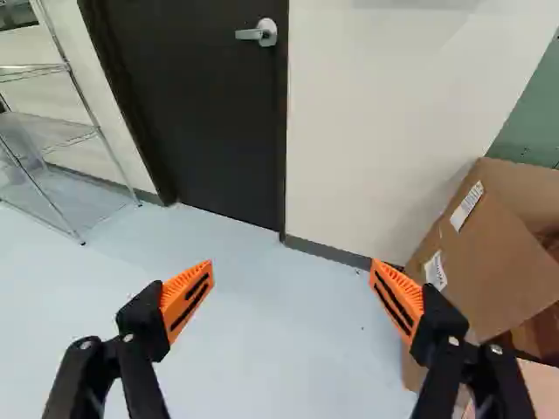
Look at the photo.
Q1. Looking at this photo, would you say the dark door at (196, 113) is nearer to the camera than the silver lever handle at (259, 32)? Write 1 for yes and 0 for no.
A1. 0

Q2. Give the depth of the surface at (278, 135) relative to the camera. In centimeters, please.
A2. Roughly 82.1 cm from the viewpoint.

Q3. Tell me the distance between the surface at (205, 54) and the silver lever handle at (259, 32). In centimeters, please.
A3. About 27.3 cm apart.

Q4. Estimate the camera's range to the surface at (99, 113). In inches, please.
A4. Its depth is about 44.1 in.

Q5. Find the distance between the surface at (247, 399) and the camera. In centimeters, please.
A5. 68.6 cm or so.

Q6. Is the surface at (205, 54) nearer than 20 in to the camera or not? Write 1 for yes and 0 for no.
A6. 0

